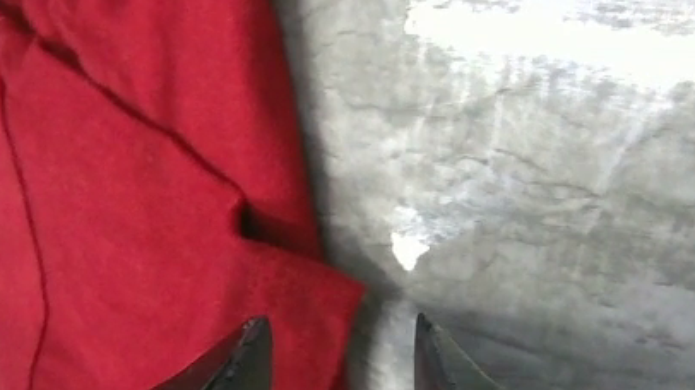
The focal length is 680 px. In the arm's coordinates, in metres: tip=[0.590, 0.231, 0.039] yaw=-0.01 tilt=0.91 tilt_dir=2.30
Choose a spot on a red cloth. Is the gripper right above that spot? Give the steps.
Red cloth: pixel (124, 211)
Where the gripper would land: (390, 313)
Offset right in the picture ≈ -0.101 m
Offset up in the picture ≈ 0.013 m
Picture right, in the arm's axes = (cos(yaw), sin(yaw)) = (cos(-0.01), sin(-0.01)) = (1.000, -0.010)
Picture up, in the arm's axes = (-sin(yaw), cos(yaw)) = (0.010, 1.000)
Move = offset right × picture right + offset up × picture up = -0.101 × (1.000, -0.010) + 0.013 × (0.010, 1.000) = (-0.101, 0.014) m
Target = tip + move = (0.590, 0.231) + (-0.101, 0.014) = (0.489, 0.245) m
Length of the move = √((-0.101)² + 0.014²) = 0.102 m
Lined up (within 0.02 m)? 0.102 ≥ 0.02, so no
